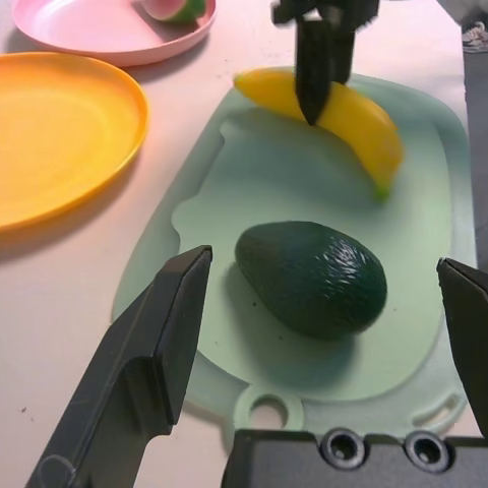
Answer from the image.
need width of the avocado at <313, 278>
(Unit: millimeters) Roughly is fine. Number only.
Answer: 51
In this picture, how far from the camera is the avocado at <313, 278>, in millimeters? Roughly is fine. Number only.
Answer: 177
